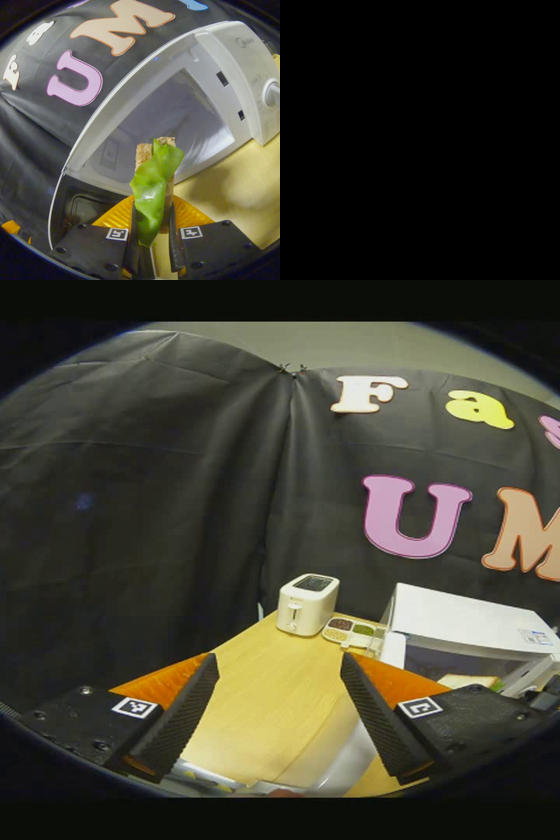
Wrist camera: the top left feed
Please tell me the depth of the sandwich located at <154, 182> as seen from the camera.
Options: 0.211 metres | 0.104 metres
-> 0.104 metres
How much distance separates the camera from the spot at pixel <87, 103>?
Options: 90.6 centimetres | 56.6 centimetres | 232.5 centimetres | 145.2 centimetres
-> 56.6 centimetres
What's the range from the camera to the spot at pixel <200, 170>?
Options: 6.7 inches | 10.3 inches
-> 10.3 inches
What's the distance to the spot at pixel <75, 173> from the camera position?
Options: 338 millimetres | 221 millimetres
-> 221 millimetres
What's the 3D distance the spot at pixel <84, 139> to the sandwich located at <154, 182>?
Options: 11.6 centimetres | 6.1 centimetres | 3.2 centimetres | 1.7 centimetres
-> 11.6 centimetres
